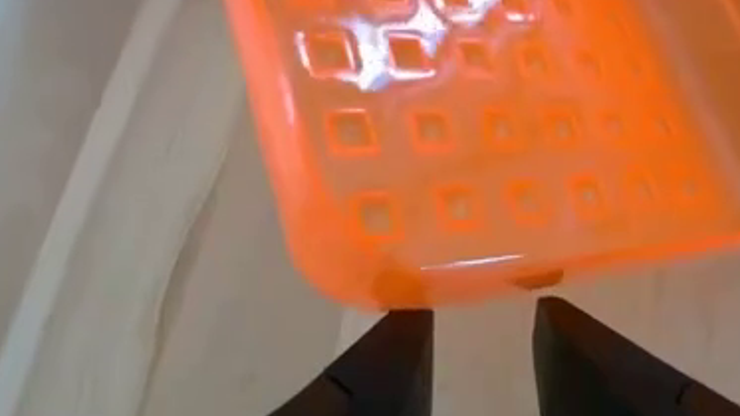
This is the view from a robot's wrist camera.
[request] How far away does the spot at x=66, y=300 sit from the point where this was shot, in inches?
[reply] 7.5 inches
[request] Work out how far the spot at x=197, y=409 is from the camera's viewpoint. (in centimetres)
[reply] 17.4 centimetres
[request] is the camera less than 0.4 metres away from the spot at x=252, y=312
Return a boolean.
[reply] true
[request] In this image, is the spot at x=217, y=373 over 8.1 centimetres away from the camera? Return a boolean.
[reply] true
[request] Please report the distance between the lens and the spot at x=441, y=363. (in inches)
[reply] 6.5 inches
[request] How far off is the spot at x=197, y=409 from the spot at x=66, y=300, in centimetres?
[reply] 5.2 centimetres
